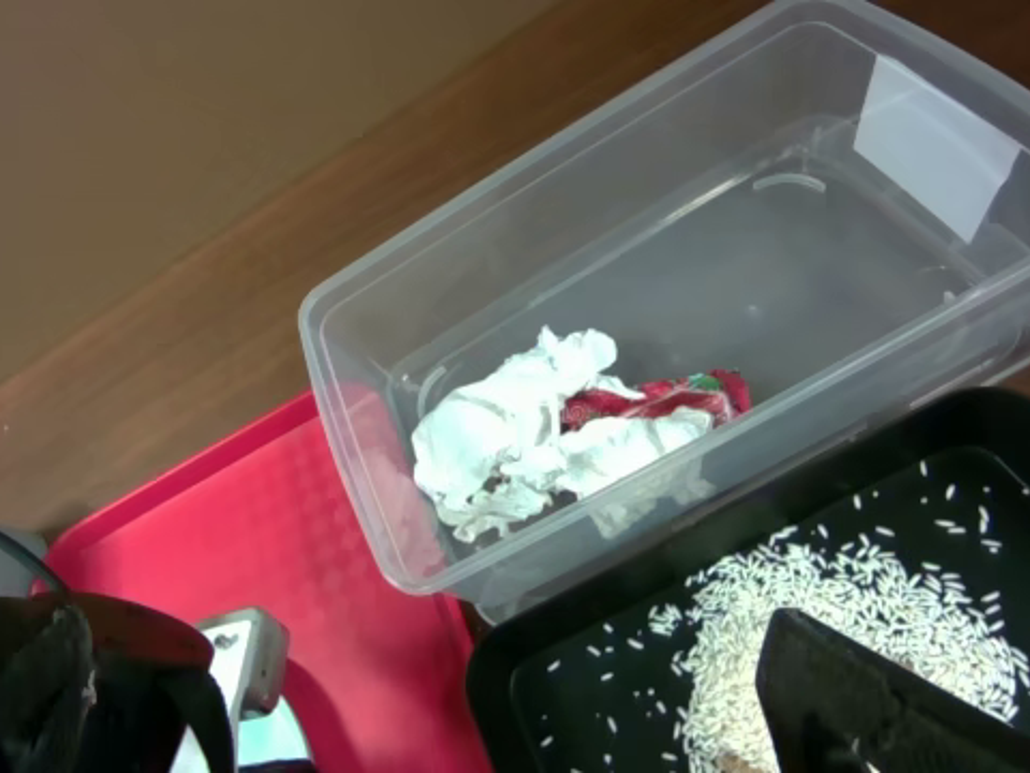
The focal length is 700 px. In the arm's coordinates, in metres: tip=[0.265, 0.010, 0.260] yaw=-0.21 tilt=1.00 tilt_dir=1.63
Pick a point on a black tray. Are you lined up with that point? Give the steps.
Black tray: at (992, 441)
Where the gripper would land if lowered vertically: (659, 738)
Offset right in the image ≈ 0.161 m
Offset up in the image ≈ 0.114 m
Image right, in the arm's axes = (cos(yaw), sin(yaw)) = (cos(-0.21), sin(-0.21)) = (0.978, -0.208)
Image up, in the arm's axes = (-sin(yaw), cos(yaw)) = (0.208, 0.978)
Move = offset right × image right + offset up × image up = 0.161 × (0.978, -0.208) + 0.114 × (0.208, 0.978) = (0.181, 0.078) m
Goal = tip + move = (0.265, 0.010) + (0.181, 0.078) = (0.446, 0.088) m
Distance to move = √(0.181² + 0.078²) = 0.197 m
Lined up (within 0.02 m)? 0.197 ≥ 0.02, so no
